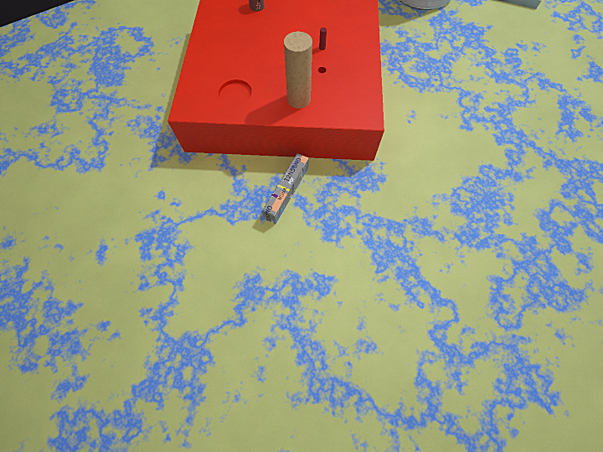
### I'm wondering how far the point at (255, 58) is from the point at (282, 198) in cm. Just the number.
13.6

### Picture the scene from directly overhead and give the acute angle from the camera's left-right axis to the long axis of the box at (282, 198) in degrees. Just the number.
63

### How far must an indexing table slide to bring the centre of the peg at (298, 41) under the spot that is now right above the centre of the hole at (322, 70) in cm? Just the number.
4.0

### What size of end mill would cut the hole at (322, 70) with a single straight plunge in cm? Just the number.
0.8

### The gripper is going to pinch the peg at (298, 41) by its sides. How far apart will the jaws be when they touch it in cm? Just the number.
2.0

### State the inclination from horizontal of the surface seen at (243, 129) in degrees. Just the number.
90

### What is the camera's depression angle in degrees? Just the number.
67

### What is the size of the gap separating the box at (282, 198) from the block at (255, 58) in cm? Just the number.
0.7

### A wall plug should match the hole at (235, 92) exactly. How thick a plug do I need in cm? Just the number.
2.9

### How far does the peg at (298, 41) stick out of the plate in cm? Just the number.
5.5

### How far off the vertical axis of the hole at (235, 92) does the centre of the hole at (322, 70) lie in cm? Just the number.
8.0

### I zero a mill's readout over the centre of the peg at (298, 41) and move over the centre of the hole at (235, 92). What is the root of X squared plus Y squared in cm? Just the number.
5.6

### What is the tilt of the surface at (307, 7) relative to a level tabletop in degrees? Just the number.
0

